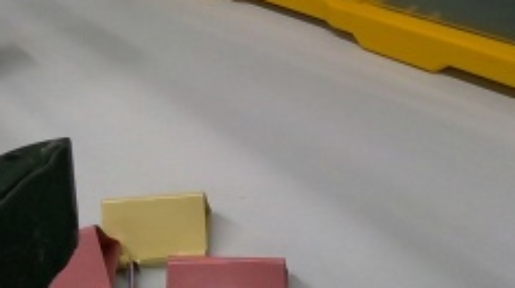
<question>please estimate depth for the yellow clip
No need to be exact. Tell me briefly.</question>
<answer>That's 0.19 meters.</answer>
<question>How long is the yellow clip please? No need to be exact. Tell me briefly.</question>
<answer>Looks like 0.04 meters.</answer>
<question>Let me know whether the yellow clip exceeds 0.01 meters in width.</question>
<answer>Yes</answer>
